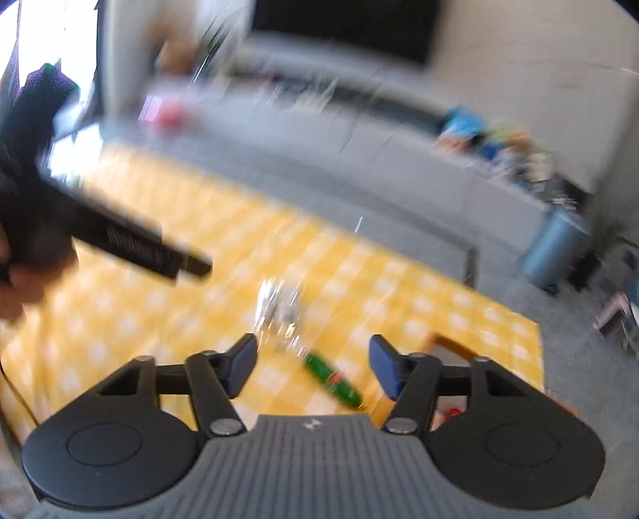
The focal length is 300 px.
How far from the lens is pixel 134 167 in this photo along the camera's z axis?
0.644 metres

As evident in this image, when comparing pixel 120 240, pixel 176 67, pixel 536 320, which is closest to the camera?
pixel 120 240

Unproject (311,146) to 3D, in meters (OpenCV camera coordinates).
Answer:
(-0.029, -0.708, 1.607)

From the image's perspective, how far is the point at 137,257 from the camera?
0.174m

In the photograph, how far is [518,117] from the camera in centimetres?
116.9

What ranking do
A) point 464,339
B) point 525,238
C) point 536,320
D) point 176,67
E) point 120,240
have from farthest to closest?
point 176,67, point 525,238, point 536,320, point 464,339, point 120,240

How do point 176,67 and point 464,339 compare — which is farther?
point 176,67

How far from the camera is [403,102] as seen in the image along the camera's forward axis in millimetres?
1454

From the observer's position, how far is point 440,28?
3.566 feet

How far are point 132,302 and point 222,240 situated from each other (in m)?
0.185

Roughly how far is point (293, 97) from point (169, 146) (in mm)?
863

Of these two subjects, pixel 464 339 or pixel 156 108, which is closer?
pixel 464 339

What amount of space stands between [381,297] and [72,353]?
0.458 metres

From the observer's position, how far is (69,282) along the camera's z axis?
36.5 centimetres

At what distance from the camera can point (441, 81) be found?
4.186 feet

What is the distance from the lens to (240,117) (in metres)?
1.697

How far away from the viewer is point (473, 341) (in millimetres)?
408

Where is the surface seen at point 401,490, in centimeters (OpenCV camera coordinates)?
(1.4, 3.7, 3.9)

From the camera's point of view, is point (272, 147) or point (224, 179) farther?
point (272, 147)

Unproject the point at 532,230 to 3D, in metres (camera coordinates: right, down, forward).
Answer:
(1.106, -0.206, 1.239)

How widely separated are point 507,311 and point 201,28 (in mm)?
2568

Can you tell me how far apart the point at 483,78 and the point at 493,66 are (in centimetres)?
9.7

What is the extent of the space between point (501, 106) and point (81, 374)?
1.857 meters
